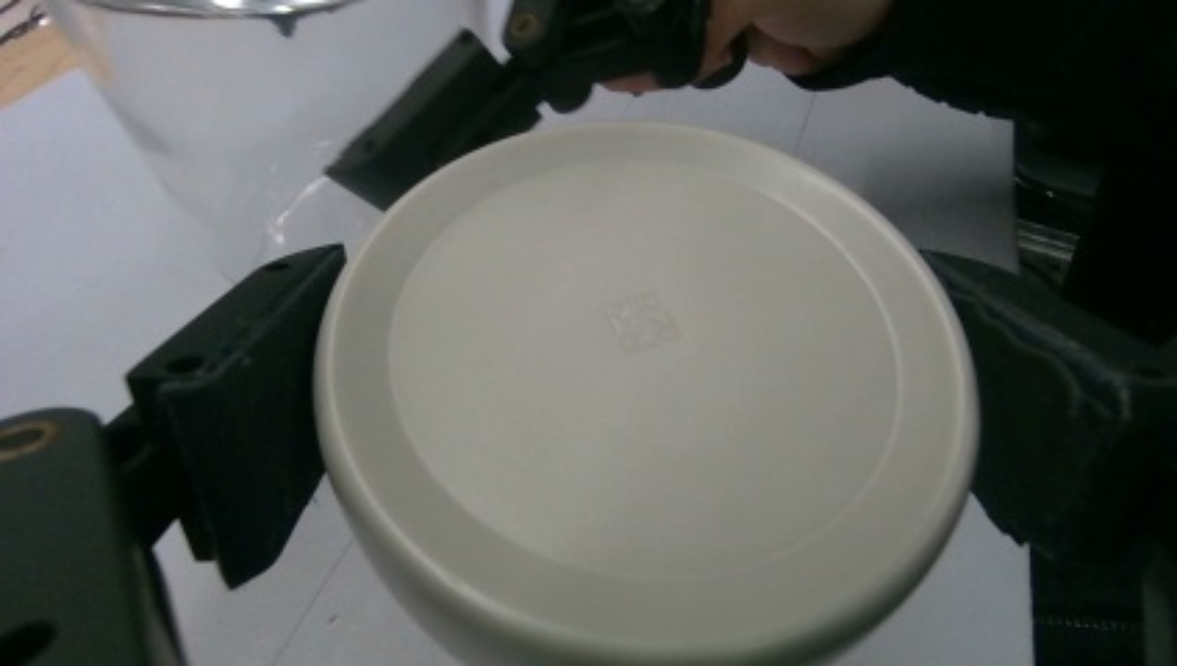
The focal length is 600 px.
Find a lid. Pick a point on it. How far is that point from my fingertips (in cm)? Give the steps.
Where the fingertips would meet: at (615, 307), depth ≈ 10.8 cm
Lid: at (648, 409), depth ≈ 7.1 cm
Forward = object depth - fingertip depth = 7.1 - 10.8 = -3.7 cm
Right of the fingertips ≈ 0.2 cm
Down from the fingertips ≈ 1.4 cm
Total distance = √(forward² + right² + down²) = √((-3.7)² + 0.2² + 1.4²) = 4.0 cm
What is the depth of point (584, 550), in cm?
6.2
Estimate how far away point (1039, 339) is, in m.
0.070
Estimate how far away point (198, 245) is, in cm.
26.7
